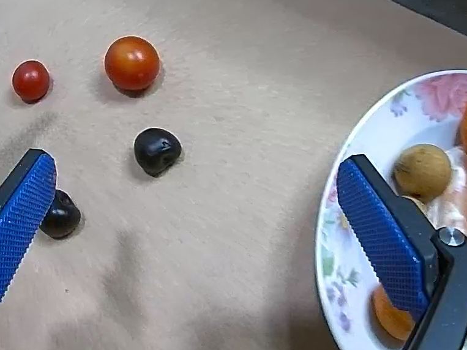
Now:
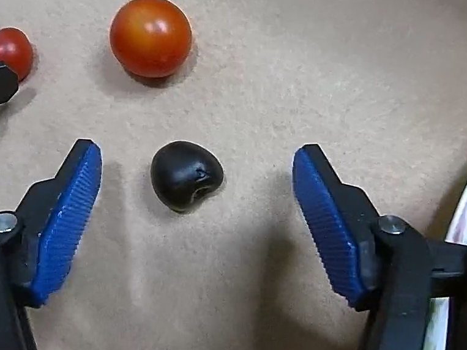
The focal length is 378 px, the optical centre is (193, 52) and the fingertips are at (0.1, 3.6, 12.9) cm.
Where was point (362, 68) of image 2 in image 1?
[278, 76]
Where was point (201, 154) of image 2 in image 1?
[166, 135]
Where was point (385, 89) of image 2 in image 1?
[295, 89]
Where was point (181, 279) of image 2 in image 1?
[155, 221]
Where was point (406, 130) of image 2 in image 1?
[311, 116]
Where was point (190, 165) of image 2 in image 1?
[158, 140]
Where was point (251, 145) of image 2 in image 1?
[200, 130]
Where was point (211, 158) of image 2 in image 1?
[173, 138]
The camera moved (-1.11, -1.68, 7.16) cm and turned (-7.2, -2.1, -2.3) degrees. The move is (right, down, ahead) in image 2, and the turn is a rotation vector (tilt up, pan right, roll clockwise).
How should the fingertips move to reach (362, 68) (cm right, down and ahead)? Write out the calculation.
Match in image 1: (278, 76)
Lens distortion: too large to triangulate
Depth ≈ 14.4 cm
Right of the camera ≈ 7.0 cm
Down from the camera ≈ 0.7 cm
Offset = (right, down, depth) - fingertips = (7.0, 0.7, 14.4) - (0.1, 3.6, 12.9) = (6.9, -2.9, 1.5) cm
Would the fingertips close on that exact spot? no
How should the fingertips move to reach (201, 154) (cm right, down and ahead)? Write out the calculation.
Match in image 1: (166, 135)
Lens distortion: small
Without the rotation = (166, 135) rotated by (7.2, 2.1, 2.3) degrees = (178, 85)
Disparity in y = 85 - 154 = -69 px
Pixels from centre = 85 - 52 = 33 px
Depth = (focal length × move down - pixels from centre × move ahead) / disparity = (378 × (-1.68) - 33 × 7.16) / (-69) = (-635.04 - 236.28) / (-69) = -871.32 / (-69) = 12.6 cm
Right of the camera = (x - centre x) × depth / focal length = (201 - 193) × 12.6 / 378 = 0.3 cm
Down from the camera = (y - centre y) × depth / focal length = (154 - 52) × 12.6 / 378 = 3.4 cm
Offset = (right, down, depth) - fingertips = (0.3, 3.4, 12.6) - (0.1, 3.6, 12.9) = (0.2, -0.2, -0.3) cm
Would the fingertips close on that exact spot? yes
